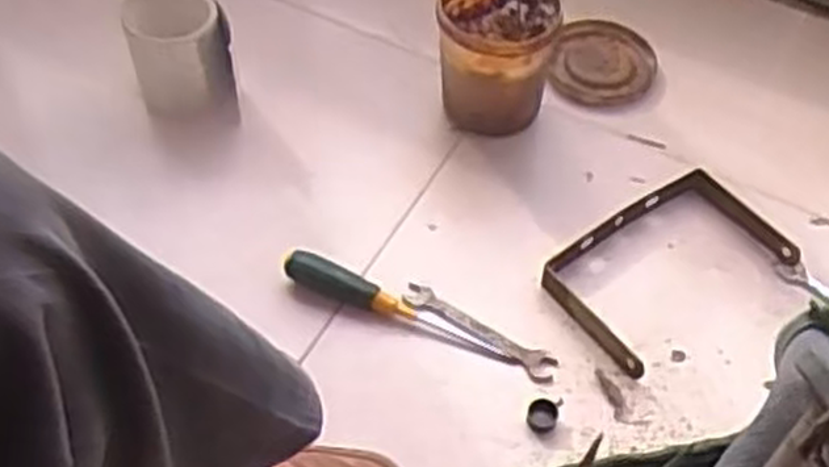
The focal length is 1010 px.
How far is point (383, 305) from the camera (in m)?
0.941
